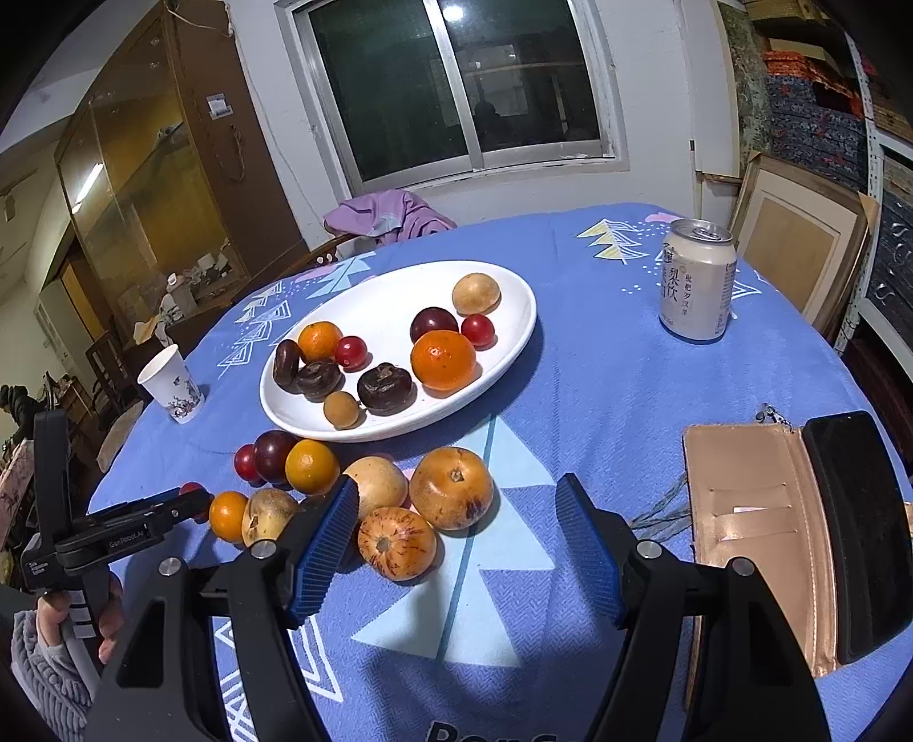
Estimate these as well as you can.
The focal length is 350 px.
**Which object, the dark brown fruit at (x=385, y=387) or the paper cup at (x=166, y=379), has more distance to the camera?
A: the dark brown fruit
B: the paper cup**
B

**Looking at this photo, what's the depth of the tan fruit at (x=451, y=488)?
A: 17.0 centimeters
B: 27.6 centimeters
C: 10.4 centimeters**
A

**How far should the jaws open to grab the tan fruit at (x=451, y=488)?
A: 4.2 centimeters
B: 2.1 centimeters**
A

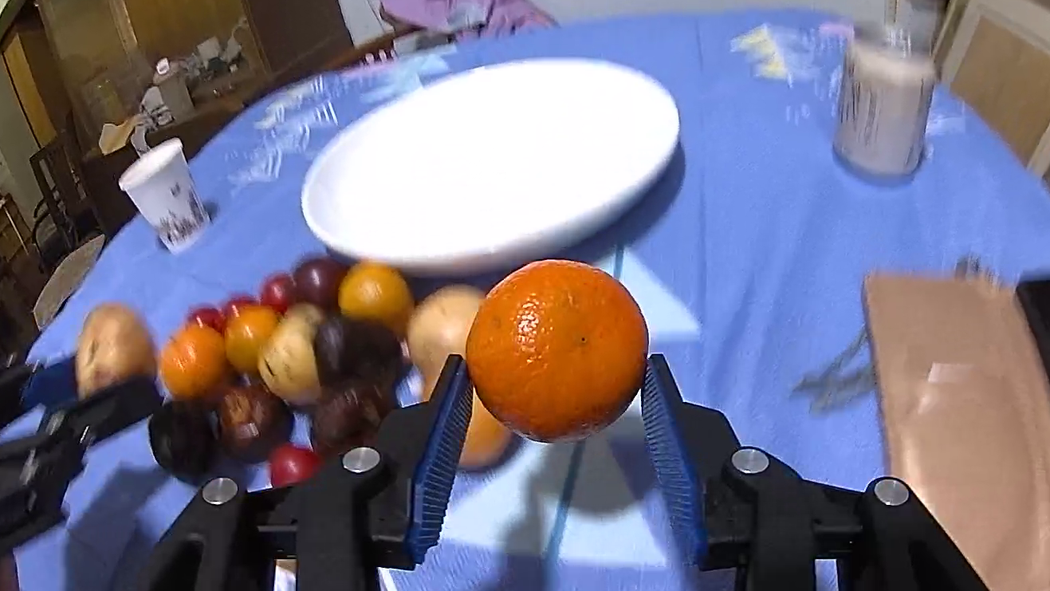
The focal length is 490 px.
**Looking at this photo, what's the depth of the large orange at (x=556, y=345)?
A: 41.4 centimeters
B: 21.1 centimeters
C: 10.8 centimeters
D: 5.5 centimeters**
C

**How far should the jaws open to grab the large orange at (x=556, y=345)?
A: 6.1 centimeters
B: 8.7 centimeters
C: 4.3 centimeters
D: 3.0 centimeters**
C

